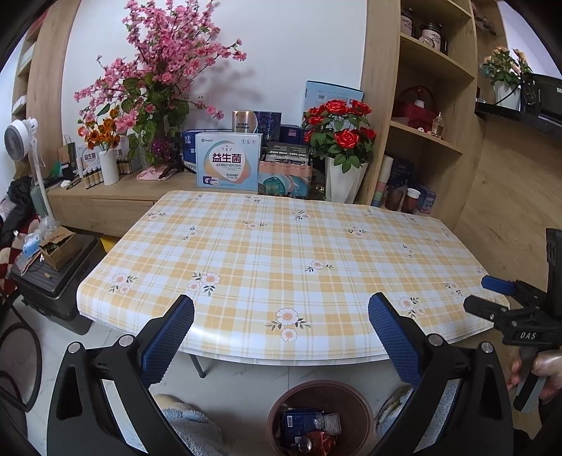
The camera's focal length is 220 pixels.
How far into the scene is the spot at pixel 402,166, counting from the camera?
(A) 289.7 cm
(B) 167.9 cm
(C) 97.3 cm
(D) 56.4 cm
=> (C)
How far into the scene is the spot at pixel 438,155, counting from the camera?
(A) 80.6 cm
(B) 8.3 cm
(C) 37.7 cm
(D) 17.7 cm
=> (A)
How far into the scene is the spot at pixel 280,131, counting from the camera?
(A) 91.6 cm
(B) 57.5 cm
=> (A)
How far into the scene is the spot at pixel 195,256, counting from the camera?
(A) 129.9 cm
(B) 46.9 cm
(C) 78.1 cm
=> (B)
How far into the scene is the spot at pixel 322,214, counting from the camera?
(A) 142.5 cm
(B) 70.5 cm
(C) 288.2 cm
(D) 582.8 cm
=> (B)
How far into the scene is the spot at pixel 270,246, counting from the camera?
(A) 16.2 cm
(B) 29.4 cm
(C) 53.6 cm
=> (C)
